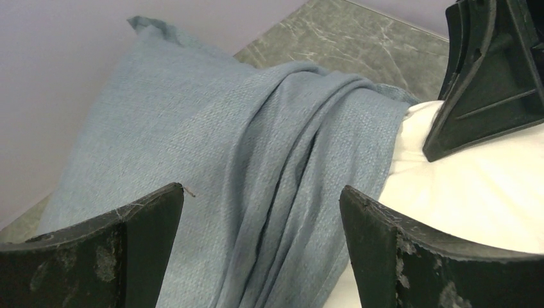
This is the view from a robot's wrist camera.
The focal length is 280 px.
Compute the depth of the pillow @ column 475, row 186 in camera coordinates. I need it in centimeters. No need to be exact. Approximately 19 centimeters.
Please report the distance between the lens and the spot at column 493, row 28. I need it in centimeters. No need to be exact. It's 18 centimeters away.
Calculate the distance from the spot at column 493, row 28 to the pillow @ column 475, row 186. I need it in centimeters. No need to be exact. The distance is about 11 centimeters.
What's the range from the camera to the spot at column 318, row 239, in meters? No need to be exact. About 0.19 meters.
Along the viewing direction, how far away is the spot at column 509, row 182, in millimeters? Close to 184 millimeters.
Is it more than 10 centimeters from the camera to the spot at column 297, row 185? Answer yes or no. Yes
